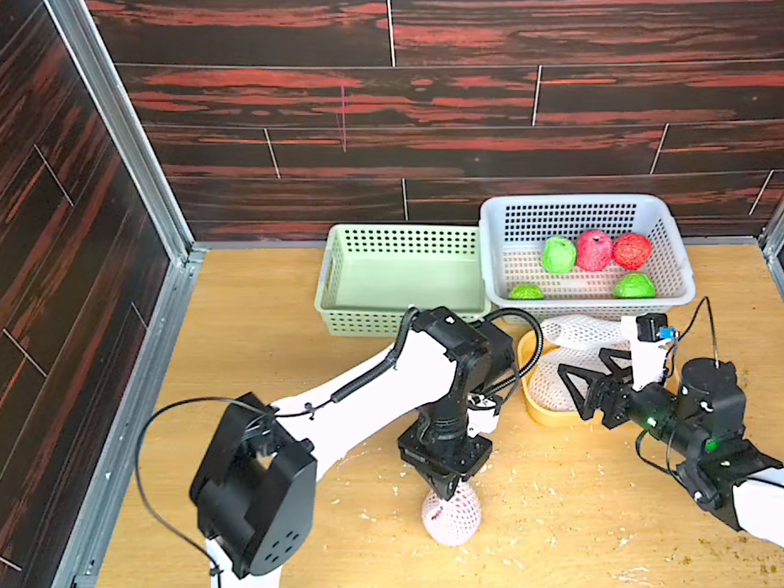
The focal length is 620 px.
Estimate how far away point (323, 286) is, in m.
1.055
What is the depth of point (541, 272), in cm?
116.5
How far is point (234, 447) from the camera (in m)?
0.495
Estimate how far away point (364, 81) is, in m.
0.967
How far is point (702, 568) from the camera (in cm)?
84.4
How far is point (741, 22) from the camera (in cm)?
90.6
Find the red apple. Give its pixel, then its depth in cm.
(631, 252), 112.4 cm
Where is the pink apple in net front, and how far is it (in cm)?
(595, 250), 112.1 cm
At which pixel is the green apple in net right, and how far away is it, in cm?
(559, 256), 112.9 cm
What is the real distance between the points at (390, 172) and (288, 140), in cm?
18.6
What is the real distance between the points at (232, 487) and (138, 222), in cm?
79.3
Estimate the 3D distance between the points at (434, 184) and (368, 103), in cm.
20.1
